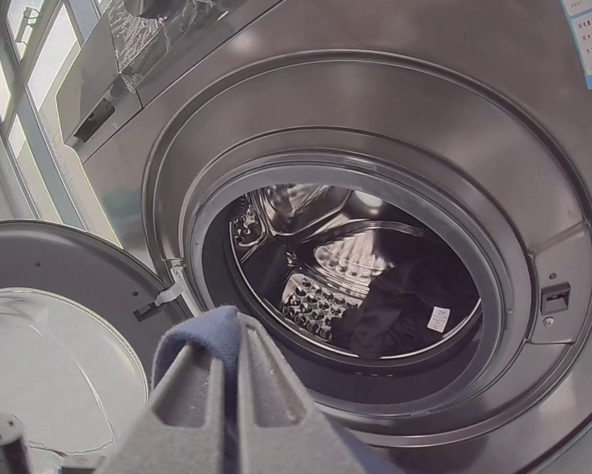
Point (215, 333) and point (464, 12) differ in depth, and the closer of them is point (215, 333).
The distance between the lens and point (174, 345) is 0.081 m.
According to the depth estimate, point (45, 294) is 0.270 m from the camera.
